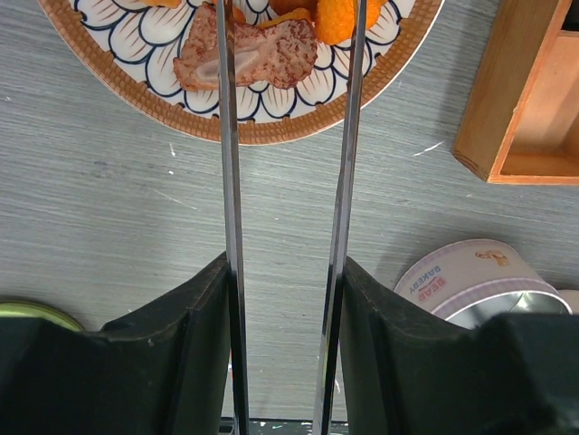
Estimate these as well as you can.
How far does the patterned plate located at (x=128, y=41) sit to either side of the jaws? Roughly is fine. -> 9 cm left
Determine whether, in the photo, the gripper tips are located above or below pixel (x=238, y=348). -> above
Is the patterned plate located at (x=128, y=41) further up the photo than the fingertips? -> yes
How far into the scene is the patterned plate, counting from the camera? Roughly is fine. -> 19 cm
